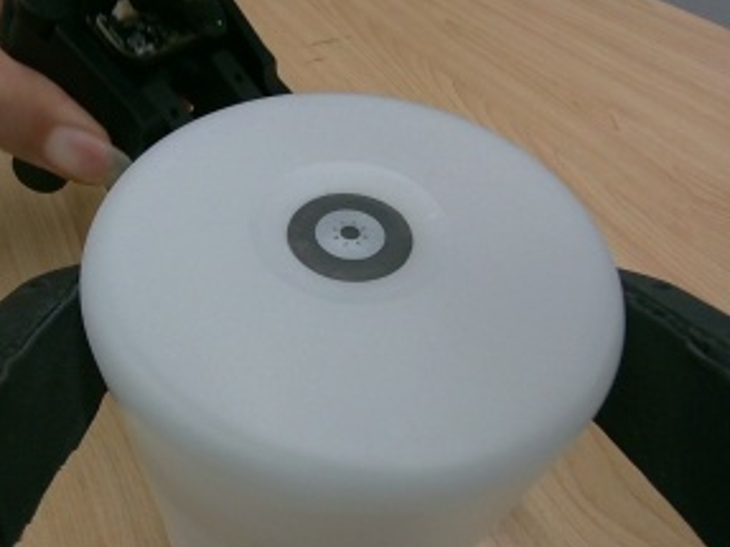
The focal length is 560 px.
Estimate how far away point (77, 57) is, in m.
0.141
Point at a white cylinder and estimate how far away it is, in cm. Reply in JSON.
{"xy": [354, 298], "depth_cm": 6.8}
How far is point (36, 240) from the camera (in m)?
0.249
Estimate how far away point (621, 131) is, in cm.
31.6
